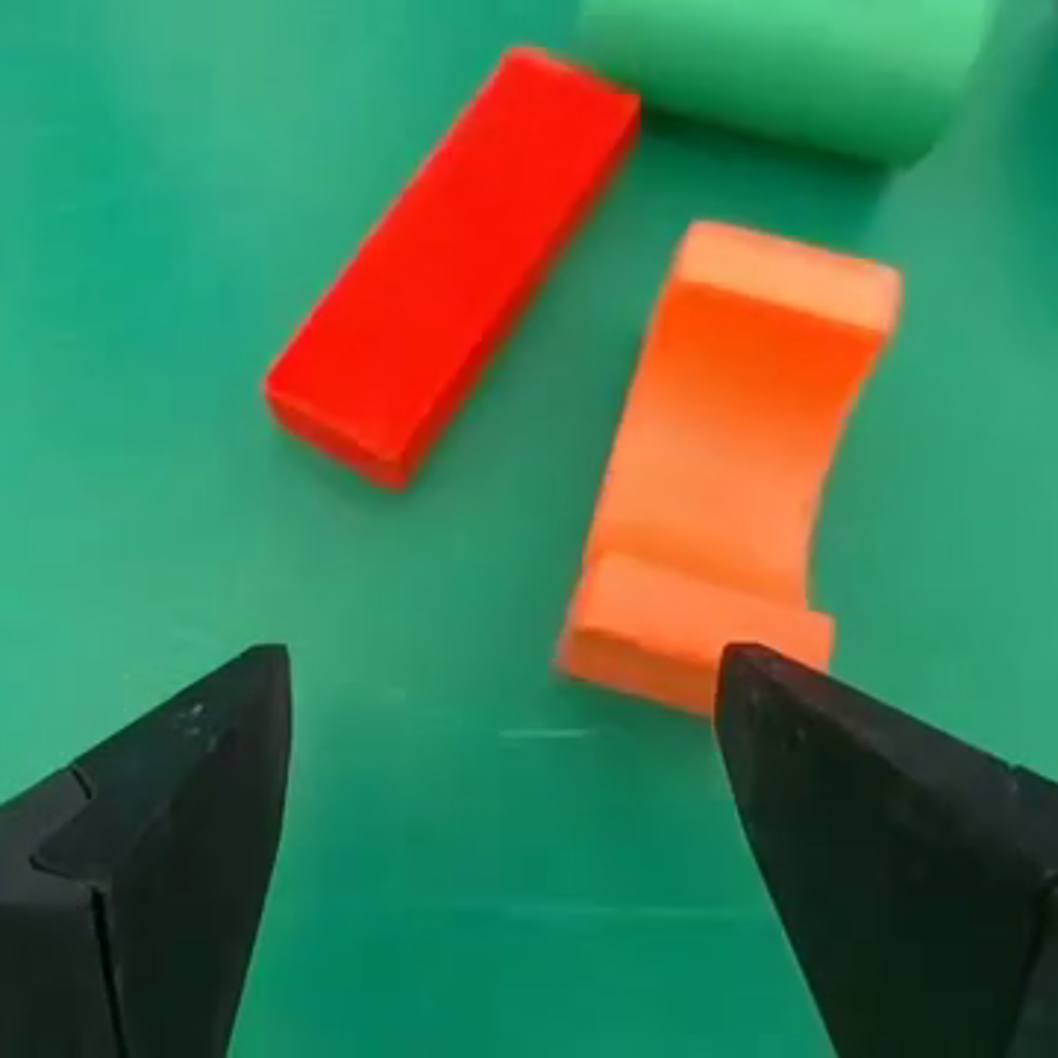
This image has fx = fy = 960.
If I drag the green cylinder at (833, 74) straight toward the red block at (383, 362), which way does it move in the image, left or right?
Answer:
left
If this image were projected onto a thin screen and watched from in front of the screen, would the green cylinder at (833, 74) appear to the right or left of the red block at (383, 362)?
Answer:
right
